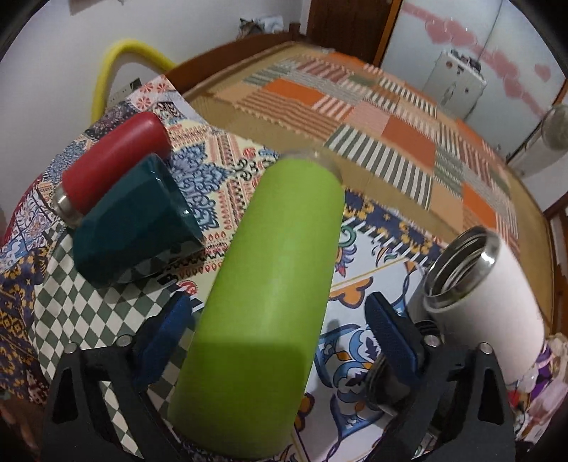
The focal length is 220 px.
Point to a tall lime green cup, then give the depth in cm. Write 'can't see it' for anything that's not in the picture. (x=269, y=284), 10 centimetres
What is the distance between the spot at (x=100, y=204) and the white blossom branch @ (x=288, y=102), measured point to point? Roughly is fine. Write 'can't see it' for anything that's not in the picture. can't see it
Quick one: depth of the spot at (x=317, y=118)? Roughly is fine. It's roughly 52 centimetres from the lens.
